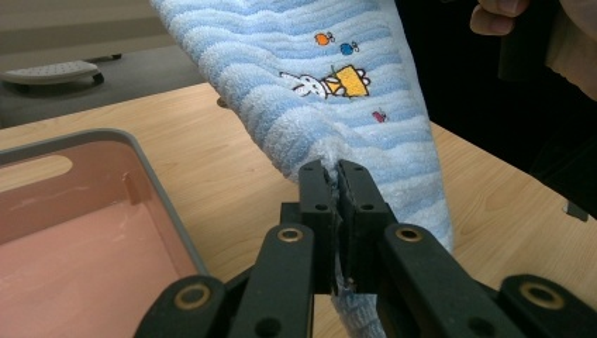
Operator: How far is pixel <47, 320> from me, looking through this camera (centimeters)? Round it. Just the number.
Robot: 23
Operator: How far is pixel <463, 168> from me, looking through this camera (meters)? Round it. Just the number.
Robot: 0.42
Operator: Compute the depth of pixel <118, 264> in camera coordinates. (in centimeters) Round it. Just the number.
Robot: 27
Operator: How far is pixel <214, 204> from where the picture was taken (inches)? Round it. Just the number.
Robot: 13
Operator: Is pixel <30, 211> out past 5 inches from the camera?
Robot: yes
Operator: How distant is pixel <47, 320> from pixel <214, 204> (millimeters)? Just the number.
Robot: 162
